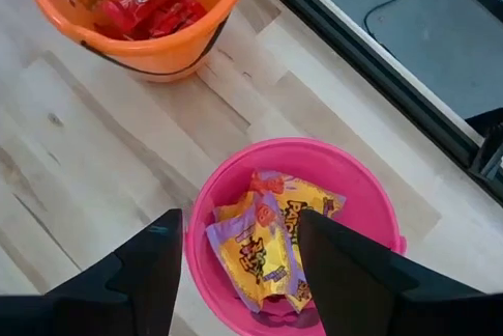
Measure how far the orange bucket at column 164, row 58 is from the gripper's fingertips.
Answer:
17.7 cm
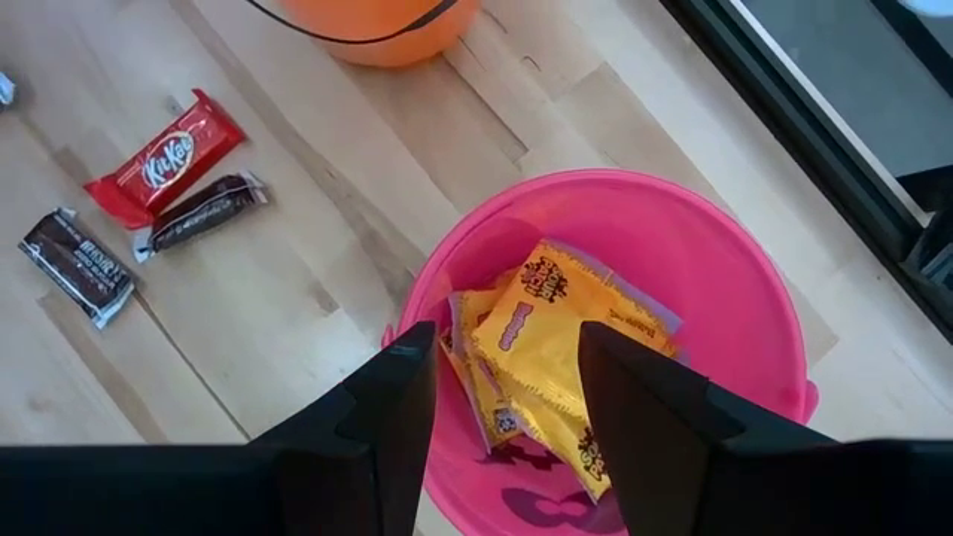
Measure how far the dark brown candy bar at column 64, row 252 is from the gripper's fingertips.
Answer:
28.8 cm
